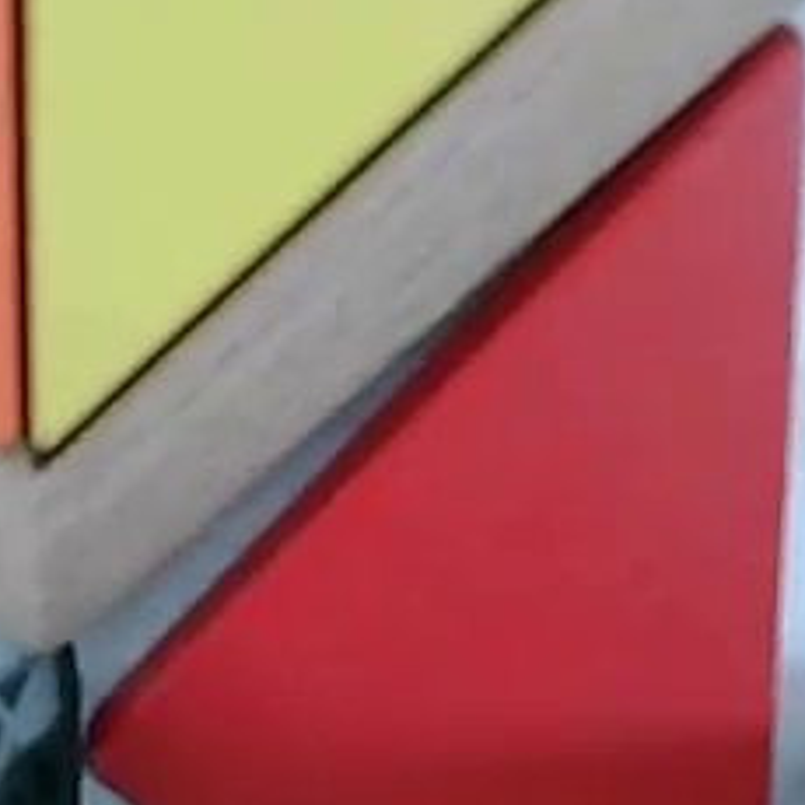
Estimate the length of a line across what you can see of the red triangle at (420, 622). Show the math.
Physical span ≈ 4.2 cm
Edges: (195, 608), (778, 646)
Span in the image = sqrt((778 - 195)^2 + (646 - 608)^2) = 584 px
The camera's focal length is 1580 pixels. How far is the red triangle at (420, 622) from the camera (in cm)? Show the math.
Distance = focal length * physical span / span in the image = 1580 * 4.2 / 584 = 11.4 cm
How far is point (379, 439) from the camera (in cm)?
11.2
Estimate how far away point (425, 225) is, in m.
0.10
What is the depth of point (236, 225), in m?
0.10
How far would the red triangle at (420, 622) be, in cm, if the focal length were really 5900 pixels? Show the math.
Distance = focal length * physical span / span in the image = 5900 * 4.2 / 584 = 42.4 cm
